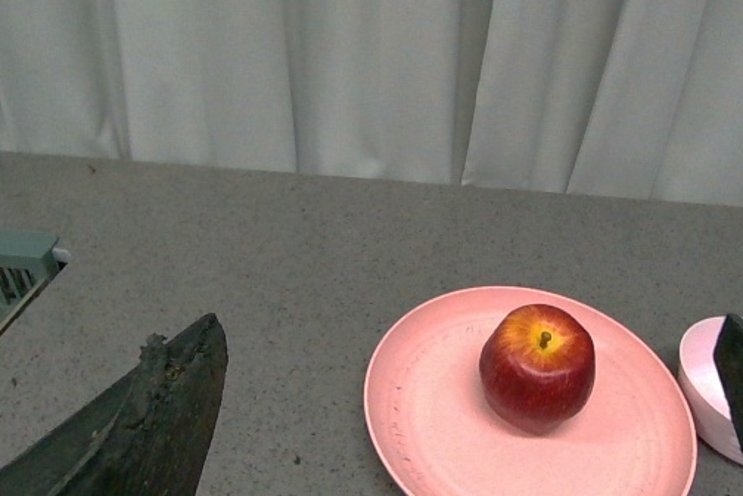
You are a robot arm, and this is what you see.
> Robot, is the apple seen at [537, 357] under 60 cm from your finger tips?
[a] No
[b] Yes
[b] Yes
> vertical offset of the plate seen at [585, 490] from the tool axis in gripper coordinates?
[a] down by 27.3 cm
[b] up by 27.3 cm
[a] down by 27.3 cm
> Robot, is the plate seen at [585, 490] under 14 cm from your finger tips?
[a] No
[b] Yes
[a] No
